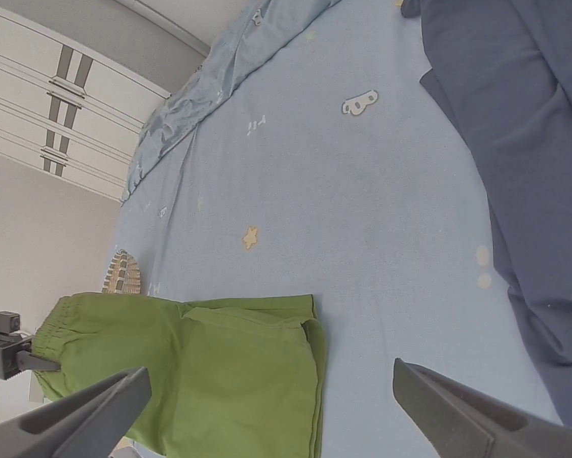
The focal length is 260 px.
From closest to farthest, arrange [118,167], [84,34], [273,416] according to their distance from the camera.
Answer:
1. [273,416]
2. [84,34]
3. [118,167]

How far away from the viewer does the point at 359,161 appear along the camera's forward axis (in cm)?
28.9

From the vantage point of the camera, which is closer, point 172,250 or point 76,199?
point 172,250

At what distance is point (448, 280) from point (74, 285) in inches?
134.99

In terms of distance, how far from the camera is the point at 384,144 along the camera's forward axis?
0.273 m

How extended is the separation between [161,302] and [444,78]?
49.7cm

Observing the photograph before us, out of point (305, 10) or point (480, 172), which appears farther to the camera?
point (305, 10)

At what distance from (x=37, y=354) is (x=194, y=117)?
29.16 inches

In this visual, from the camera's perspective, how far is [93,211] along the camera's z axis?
233.5 cm

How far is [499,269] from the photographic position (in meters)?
0.161

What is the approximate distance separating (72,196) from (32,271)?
3.256ft

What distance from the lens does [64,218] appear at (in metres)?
2.175

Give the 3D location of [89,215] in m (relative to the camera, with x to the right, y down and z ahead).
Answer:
(-2.056, -0.160, 2.322)

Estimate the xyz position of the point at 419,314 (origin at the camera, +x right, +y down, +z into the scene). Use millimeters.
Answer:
(108, 66, 192)

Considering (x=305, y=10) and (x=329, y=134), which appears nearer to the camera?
(x=329, y=134)

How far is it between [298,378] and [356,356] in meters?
0.059

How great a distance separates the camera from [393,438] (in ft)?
0.536

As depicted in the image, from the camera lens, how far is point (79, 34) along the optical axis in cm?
90.4

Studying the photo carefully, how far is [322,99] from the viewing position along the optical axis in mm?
374

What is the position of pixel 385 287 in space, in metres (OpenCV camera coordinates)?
(0.088, 0.050, 0.220)

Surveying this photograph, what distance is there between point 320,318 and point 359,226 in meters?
0.099

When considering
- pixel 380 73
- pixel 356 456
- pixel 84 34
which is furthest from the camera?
pixel 84 34

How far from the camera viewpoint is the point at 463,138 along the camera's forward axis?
210 mm
